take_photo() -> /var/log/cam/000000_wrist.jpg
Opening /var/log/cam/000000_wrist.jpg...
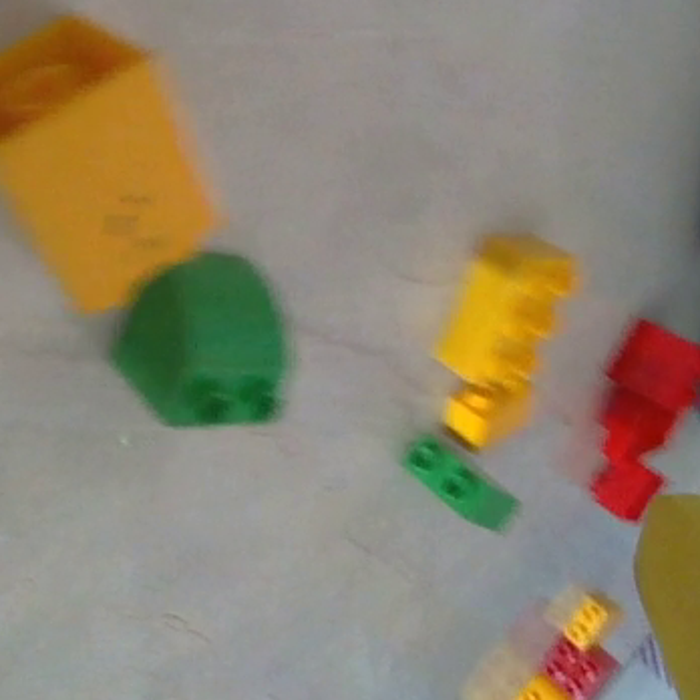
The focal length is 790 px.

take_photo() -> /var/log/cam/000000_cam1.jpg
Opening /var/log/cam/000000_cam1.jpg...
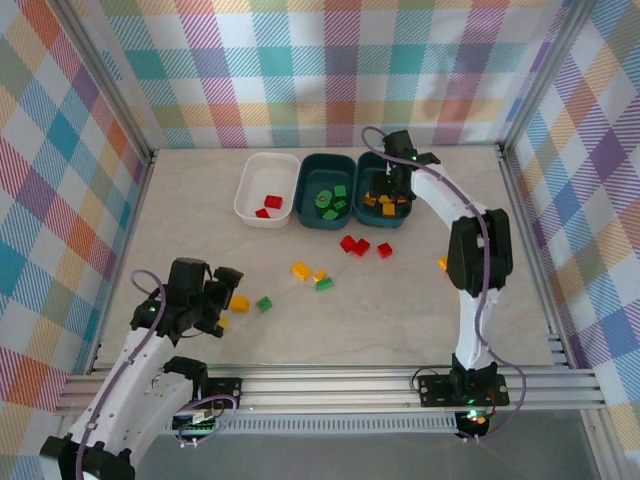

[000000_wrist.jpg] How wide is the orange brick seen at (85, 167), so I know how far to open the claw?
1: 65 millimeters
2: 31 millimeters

2

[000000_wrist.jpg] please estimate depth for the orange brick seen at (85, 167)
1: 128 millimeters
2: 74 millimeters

1

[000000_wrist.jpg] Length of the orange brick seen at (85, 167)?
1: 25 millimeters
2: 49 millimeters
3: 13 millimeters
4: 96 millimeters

2

